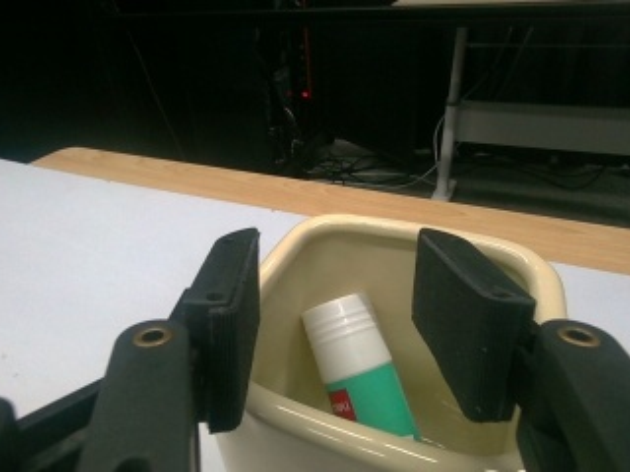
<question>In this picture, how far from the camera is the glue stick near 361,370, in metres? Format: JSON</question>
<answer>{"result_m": 0.136}</answer>
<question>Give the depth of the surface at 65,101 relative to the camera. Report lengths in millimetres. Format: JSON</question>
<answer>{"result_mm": 1130}</answer>
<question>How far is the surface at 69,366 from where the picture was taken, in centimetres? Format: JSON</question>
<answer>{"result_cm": 23.3}</answer>
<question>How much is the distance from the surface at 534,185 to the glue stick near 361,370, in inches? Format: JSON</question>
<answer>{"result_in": 73.2}</answer>
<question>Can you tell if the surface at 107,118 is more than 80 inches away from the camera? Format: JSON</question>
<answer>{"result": false}</answer>
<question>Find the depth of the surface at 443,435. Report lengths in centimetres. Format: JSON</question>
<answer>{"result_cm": 16.7}</answer>
